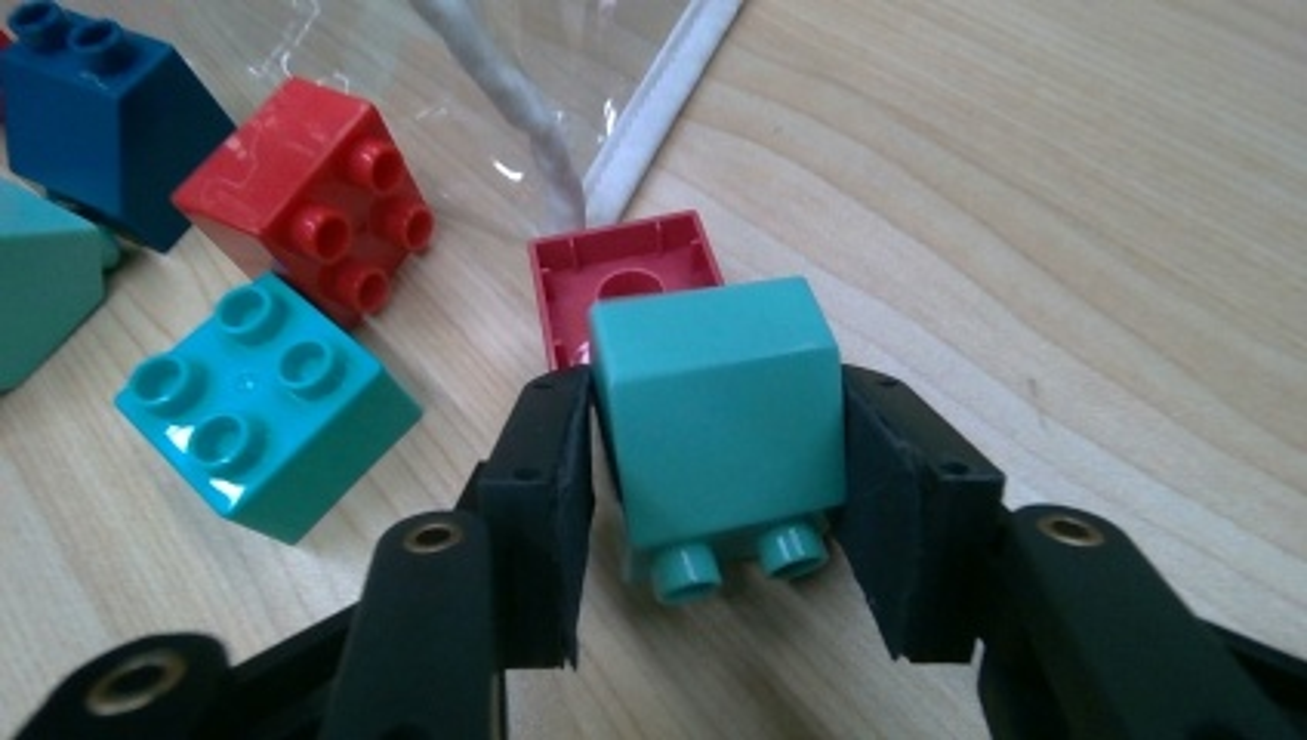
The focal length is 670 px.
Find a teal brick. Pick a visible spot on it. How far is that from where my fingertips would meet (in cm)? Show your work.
Where the fingertips would meet: pixel (705, 421), depth: about 11.2 cm
Teal brick: pixel (716, 420), depth: about 8.0 cm
Ahead = object depth - fingertip depth = 8.0 - 11.2 = -3.2 cm
Right of the fingertips: about -0.1 cm
Down from the fingertips: about -0.2 cm
Total distance = sqrt(ahead^2 + right^2 + down^2) = sqrt((-3.2)^2 + (-0.1)^2 + (-0.2)^2) = 3.2 cm
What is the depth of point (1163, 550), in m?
0.11
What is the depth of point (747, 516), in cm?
8.3
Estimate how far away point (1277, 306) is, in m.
0.12
